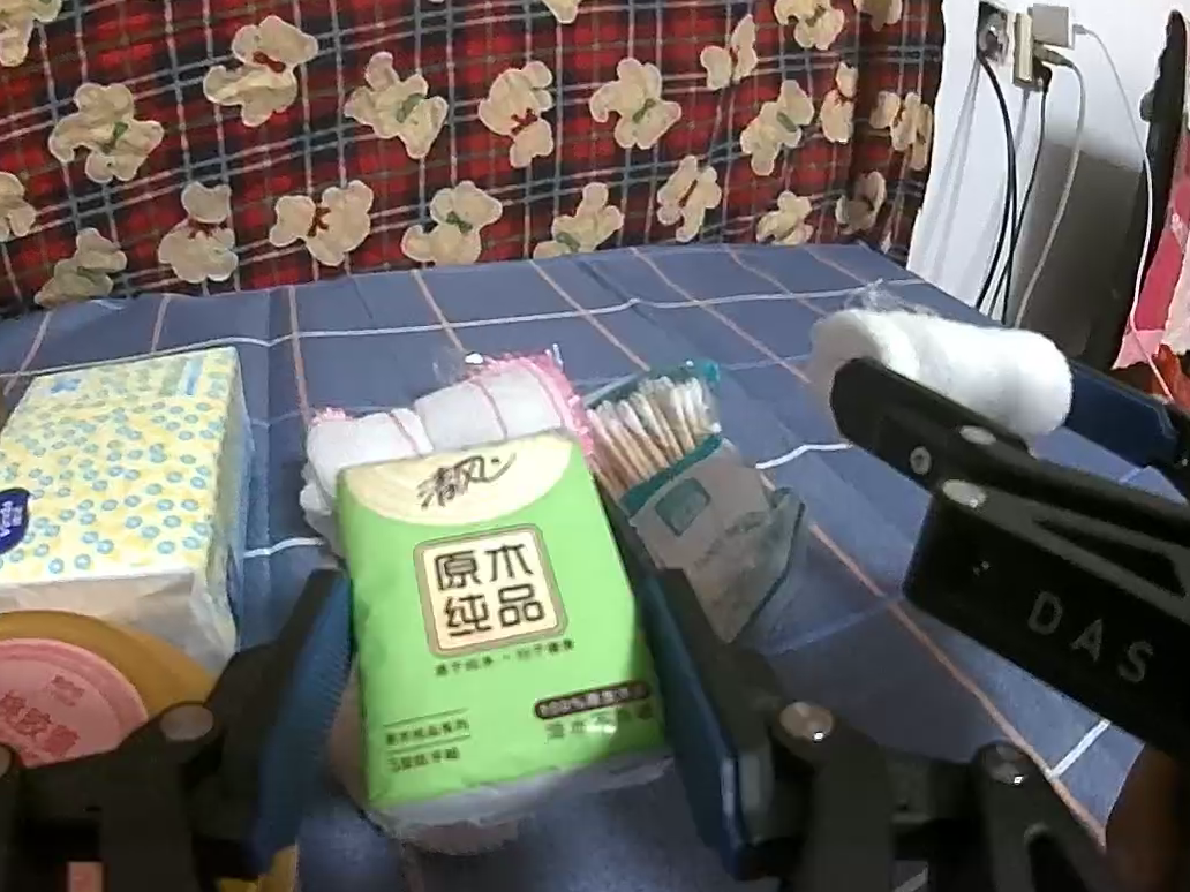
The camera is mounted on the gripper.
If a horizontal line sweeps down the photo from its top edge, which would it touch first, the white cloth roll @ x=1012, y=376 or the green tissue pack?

the white cloth roll

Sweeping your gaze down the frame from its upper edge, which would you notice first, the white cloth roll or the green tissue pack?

the white cloth roll

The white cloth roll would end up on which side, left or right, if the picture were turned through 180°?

left

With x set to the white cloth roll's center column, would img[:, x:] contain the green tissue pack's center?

no

